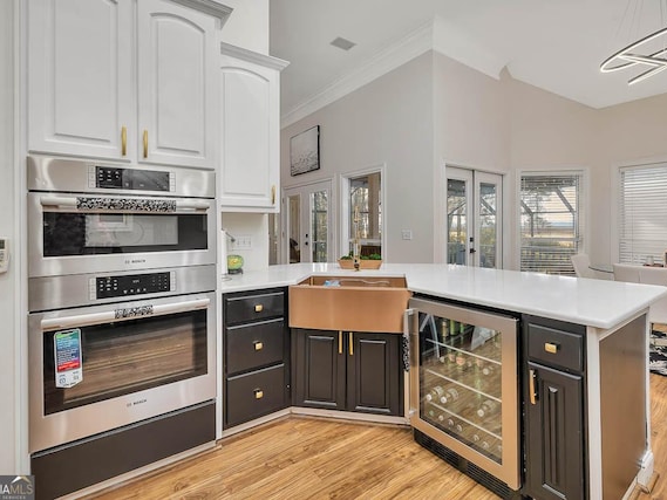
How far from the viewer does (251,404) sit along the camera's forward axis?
2159 mm

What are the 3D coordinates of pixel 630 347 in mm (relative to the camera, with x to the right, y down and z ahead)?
(1317, 432, 1561)

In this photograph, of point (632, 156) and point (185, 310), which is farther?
point (632, 156)

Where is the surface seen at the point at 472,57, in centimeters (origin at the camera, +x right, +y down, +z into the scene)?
(176, -242, 444)

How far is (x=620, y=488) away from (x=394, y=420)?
111 centimetres

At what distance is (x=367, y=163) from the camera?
16.1 feet

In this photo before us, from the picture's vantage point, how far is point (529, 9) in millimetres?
3657

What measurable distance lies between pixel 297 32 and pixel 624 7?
3339 millimetres

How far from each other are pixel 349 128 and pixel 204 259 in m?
3.89

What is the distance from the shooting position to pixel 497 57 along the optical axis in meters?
4.64

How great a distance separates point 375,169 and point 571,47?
265 cm

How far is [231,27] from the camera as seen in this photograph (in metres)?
2.82

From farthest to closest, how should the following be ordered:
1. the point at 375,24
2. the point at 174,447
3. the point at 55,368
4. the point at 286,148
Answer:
the point at 286,148
the point at 375,24
the point at 174,447
the point at 55,368

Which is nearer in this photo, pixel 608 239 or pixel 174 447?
pixel 174 447

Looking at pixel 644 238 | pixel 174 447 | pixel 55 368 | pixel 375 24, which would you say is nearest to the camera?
pixel 55 368

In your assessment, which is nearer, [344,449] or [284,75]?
[344,449]

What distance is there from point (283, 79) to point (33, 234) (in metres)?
4.67

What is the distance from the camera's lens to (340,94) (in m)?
5.37

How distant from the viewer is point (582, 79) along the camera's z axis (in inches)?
181

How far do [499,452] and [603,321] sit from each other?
0.81 meters

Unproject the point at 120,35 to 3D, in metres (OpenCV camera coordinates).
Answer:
(-1.02, -1.03, 1.70)

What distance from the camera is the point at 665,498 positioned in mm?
1600

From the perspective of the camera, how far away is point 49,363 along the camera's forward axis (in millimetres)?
1574
